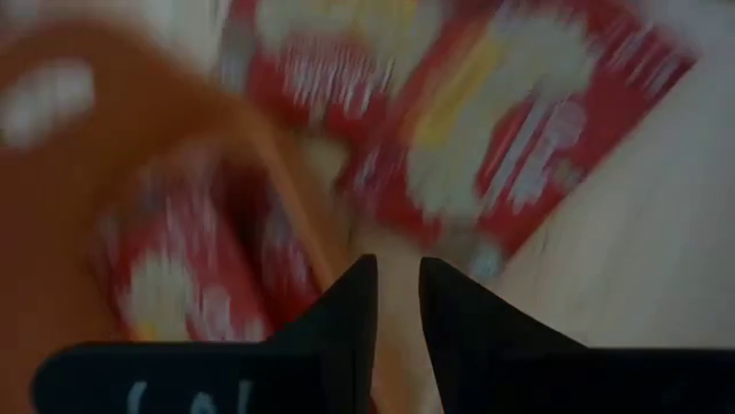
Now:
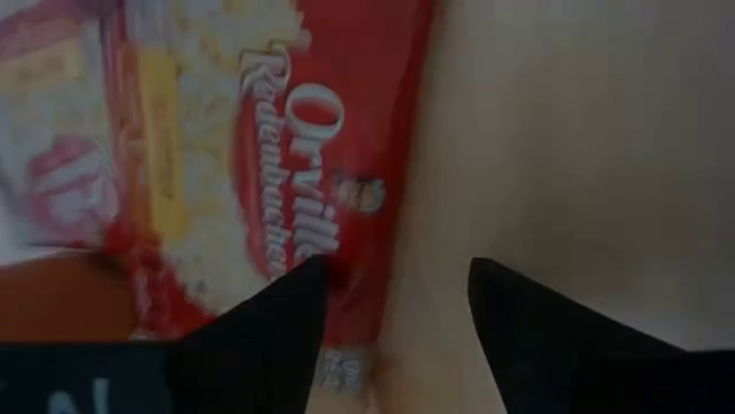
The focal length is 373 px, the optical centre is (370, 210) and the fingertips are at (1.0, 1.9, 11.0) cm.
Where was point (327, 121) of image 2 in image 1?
[575, 124]
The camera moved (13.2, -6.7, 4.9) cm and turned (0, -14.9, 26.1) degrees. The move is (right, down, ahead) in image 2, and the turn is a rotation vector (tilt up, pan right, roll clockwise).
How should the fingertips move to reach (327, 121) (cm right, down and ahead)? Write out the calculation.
Match in image 1: (575, 124)
Lens distortion: small
Corrected for the turn = (575, 124) rotated by (0, 14.9, -26.1) degrees = (646, -13)
Parallax in x = 646 - 327 = 319 px
Pixels from centre = 646 - 370 = 276 px
Depth = (focal length * move right - pixels from centre * move ahead) / parallax = (373 * 13.2 - 276 * 4.9) / 319 = (4923.6 - 1352.4) / 319 = 3571.2 / 319 = 11.2 cm
Right of the camera = (x - centre x) * depth / focal length = (327 - 370) * 11.2 / 373 = -1.3 cm
Down from the camera = (y - centre y) * depth / focal length = (121 - 210) * 11.2 / 373 = -2.7 cm
From the fingertips = (right, down, depth) - fingertips = (-1.3, -2.7, 11.2) - (1.0, 1.9, 11.0) = (-2.3, -4.6, 0.2) cm
Between the fingers? no
